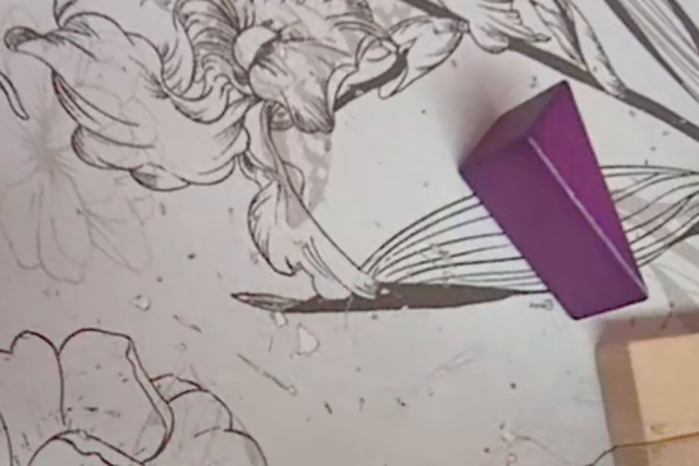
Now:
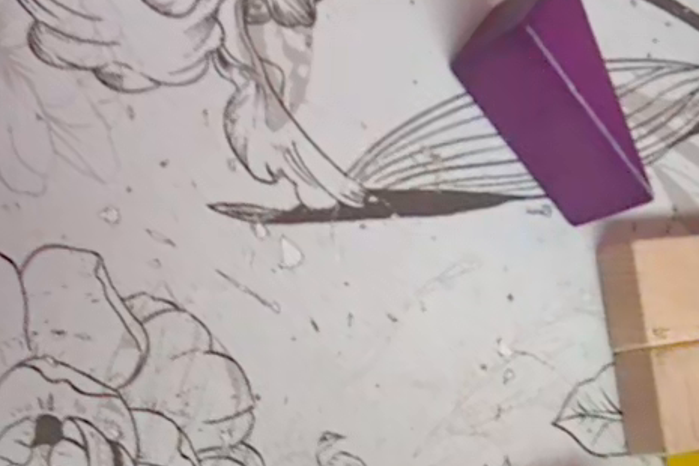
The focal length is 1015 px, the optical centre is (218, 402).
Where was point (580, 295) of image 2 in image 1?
[580, 385]
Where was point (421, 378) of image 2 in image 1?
[428, 459]
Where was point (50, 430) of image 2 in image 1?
out of view
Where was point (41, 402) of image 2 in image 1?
out of view
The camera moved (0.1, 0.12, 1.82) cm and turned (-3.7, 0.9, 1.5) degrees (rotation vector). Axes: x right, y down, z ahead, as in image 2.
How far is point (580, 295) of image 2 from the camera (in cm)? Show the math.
Same point in image 1: (580, 385)
Lens distortion: small
Corrected for the turn = (580, 385) rotated by (3.7, -0.9, -1.5) degrees = (562, 310)
Shift in x = 562 − 580 = -18 px
Pixels from centre = 562 − 218 = 344 px
Depth = (focal length × move right − pixels from centre × move ahead) ÷ shift = (1015 × 0.1 − 344 × 1.82) ÷ (-18) = (101.5 − 626.08) ÷ (-18) = -524.58 ÷ (-18) = 29.1 cm
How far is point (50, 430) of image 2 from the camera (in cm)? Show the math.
Same point in image 1: out of view, so can't triangulate
Depth by eye ≈ 22.1 cm
